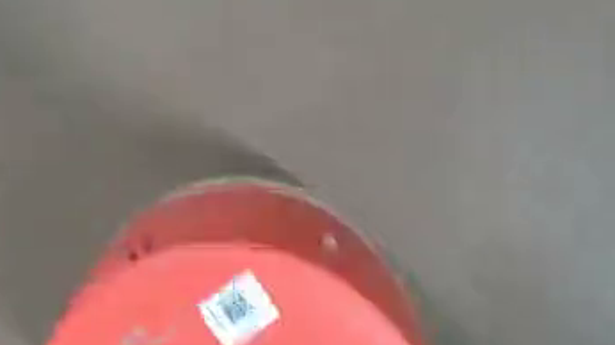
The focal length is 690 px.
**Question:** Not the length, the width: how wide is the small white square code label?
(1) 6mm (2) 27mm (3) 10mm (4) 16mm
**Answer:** 2

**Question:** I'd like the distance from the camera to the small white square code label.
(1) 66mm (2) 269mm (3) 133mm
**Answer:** 2

